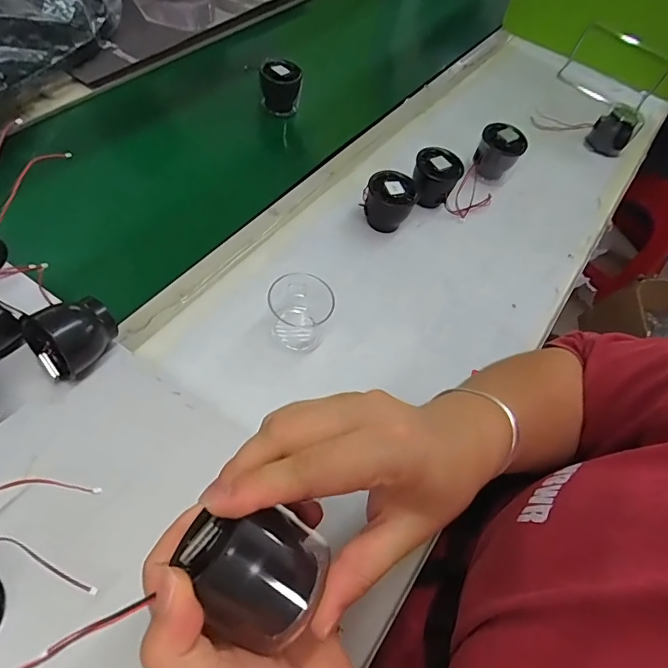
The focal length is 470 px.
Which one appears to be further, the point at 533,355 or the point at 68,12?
the point at 68,12

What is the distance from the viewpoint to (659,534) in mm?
231

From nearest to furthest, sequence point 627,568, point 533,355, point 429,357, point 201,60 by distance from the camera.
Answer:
point 627,568, point 533,355, point 429,357, point 201,60

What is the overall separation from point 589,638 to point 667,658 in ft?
0.105

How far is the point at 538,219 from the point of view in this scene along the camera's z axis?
602 millimetres

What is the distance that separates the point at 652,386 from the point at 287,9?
857 mm

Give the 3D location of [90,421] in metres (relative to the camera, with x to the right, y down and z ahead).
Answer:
(-0.189, 0.068, 0.364)

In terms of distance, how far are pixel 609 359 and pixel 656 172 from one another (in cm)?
103.9

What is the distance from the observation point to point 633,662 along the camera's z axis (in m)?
0.204

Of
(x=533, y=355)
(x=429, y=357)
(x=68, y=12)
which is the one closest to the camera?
(x=533, y=355)

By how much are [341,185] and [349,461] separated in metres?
0.473

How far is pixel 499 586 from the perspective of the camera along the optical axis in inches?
10.84

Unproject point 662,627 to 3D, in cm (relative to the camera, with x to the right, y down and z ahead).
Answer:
(14.3, 12.8, 20.5)

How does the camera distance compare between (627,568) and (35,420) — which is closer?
(627,568)

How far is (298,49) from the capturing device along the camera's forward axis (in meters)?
1.016

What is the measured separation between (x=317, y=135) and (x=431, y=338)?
3.427 feet

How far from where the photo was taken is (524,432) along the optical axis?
299 mm

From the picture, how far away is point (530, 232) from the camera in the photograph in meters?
0.591

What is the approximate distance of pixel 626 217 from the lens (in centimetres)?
150.3

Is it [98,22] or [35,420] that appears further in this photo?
[98,22]

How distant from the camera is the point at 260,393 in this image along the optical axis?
437 millimetres

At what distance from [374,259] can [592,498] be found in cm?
32.1

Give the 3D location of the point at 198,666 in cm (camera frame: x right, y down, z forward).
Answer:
(-5.0, 12.3, 17.3)
